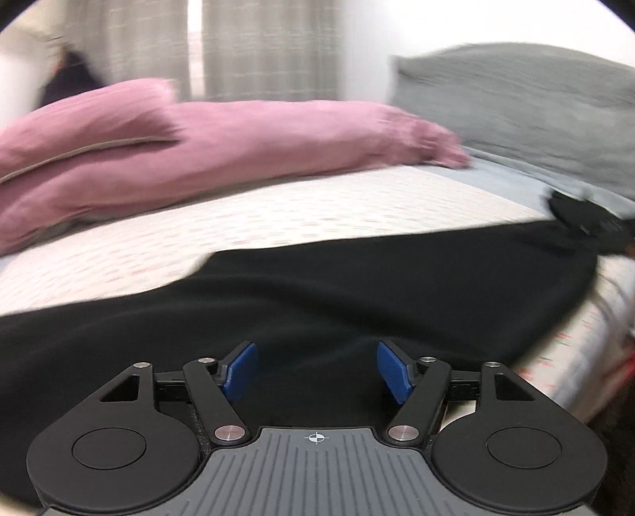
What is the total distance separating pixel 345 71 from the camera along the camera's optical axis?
2239 mm

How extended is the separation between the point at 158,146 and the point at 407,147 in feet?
2.573

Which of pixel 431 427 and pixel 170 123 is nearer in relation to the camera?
pixel 431 427

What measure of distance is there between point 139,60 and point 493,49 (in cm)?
243.4

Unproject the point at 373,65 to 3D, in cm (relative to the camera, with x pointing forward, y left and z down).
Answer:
(191.7, -43.7, -165.4)

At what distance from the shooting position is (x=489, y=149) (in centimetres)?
111.9

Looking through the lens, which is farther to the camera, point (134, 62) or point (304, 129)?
point (134, 62)

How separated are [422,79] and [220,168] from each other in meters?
1.472

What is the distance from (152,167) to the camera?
569mm

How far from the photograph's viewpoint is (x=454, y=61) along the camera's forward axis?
118.1cm

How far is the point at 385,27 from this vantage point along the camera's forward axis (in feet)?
5.298

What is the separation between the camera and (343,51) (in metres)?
2.161

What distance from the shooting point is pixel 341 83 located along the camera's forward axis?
232.6cm

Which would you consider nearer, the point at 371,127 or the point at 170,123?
the point at 170,123

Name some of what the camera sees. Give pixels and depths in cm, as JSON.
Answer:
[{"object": "patterned white bedsheet", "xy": [278, 214], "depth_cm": 51.7}, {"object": "pink pillow", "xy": [222, 147], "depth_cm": 64.0}, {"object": "grey pillow", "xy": [528, 103], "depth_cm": 88.2}]

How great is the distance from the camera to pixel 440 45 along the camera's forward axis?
50.48 inches

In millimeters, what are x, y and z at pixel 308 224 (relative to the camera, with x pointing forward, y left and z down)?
(469, 16, -77)

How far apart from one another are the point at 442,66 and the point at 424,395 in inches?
71.42
